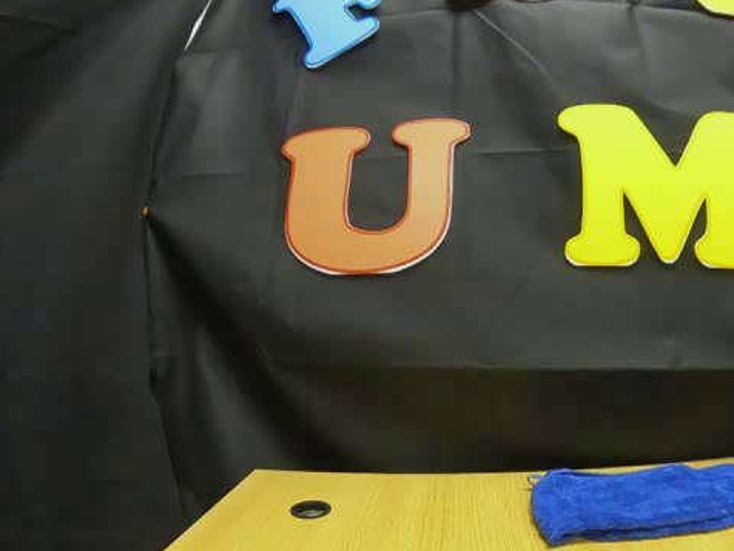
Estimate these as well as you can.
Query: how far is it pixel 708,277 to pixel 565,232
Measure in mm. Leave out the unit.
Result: 230
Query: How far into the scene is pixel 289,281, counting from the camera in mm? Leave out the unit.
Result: 775
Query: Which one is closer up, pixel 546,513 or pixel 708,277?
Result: pixel 546,513
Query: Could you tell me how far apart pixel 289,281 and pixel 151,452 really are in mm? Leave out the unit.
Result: 405
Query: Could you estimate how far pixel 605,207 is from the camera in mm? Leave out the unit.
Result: 661
